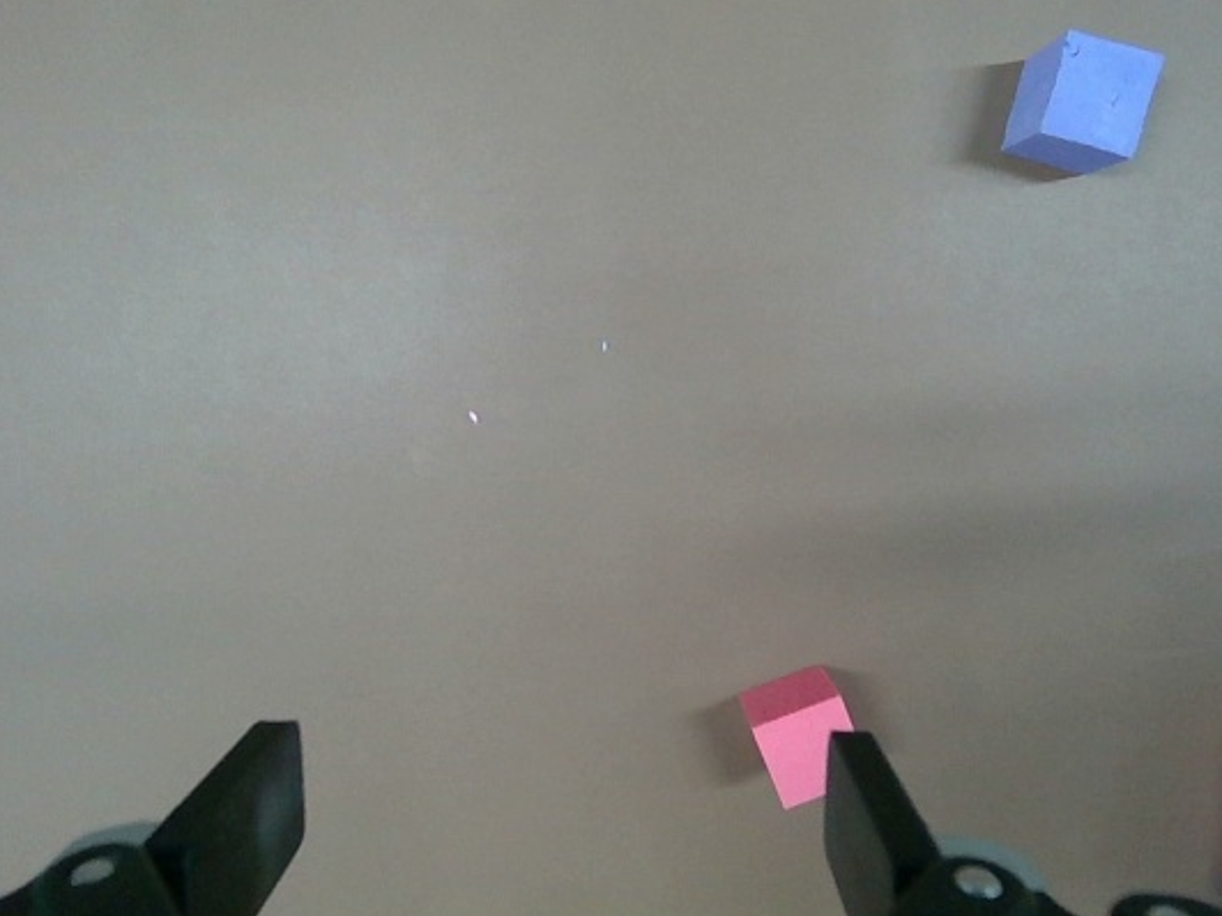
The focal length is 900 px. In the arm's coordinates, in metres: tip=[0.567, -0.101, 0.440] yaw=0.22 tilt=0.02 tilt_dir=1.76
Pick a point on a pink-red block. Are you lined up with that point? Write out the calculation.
Pink-red block: pixel (797, 733)
Spot straight below the gripper: (607, 488)
Error right in the image ≈ 0.119 m
Error up in the image ≈ -0.152 m
Image right, in the arm's axes = (cos(yaw), sin(yaw)) = (cos(0.22), sin(0.22)) = (0.976, 0.218)
Image up, in the arm's axes = (-sin(yaw), cos(yaw)) = (-0.218, 0.976)
Move = error right * image right + error up * image up = 0.119 * (0.976, 0.218) + (-0.152) * (-0.218, 0.976) = (0.149, -0.122) m
New position = tip + move = (0.567, -0.101) + (0.149, -0.122) = (0.716, -0.223) m
Distance to move = sqrt(0.149^2 + (-0.122)^2) = 0.193 m
Lined up (within 0.02 m)? 0.193 >= 0.02, so no
